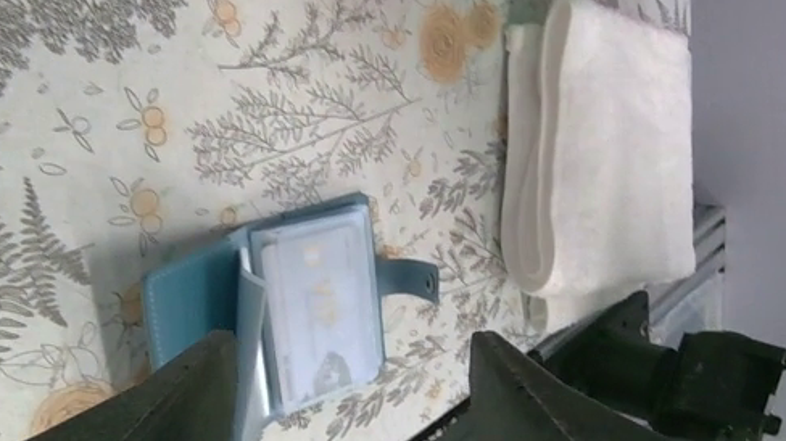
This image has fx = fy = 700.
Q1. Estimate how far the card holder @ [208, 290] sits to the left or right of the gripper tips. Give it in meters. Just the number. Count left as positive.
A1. +0.064

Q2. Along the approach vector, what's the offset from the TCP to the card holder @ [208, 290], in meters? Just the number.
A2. 0.093

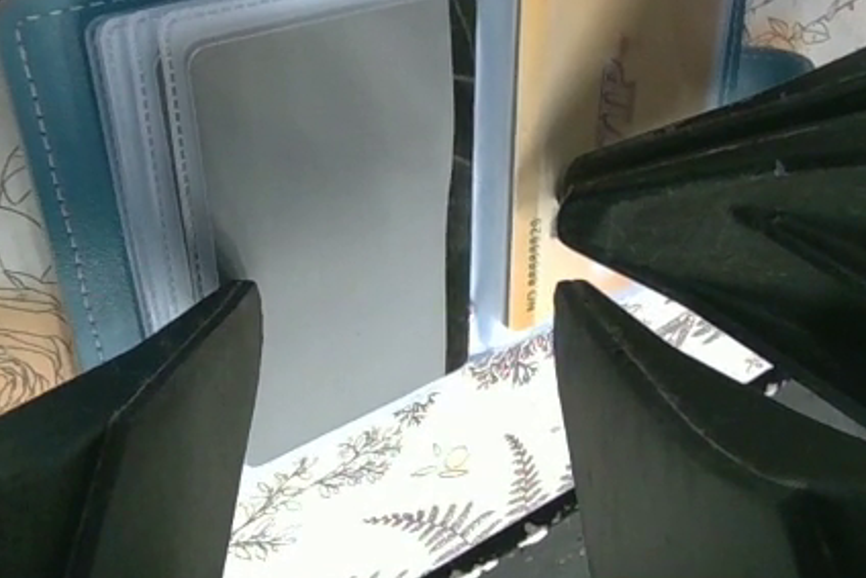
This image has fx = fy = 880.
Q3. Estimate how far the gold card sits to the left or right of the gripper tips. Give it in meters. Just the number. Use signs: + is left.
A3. -0.044

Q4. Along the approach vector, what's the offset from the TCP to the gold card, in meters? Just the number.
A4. 0.061

